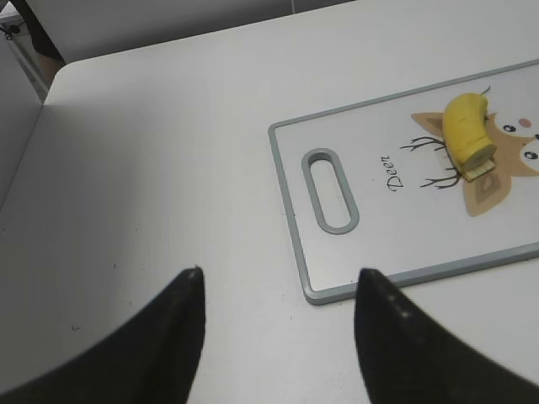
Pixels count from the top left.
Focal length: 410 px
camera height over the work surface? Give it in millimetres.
331 mm
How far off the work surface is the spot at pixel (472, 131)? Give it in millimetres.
35 mm
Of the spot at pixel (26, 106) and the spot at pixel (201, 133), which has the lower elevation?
the spot at pixel (201, 133)
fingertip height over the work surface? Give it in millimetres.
217 mm
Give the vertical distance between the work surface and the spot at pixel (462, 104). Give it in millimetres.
34 mm
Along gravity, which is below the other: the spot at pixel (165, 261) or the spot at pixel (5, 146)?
the spot at pixel (165, 261)
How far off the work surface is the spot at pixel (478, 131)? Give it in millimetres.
34 mm
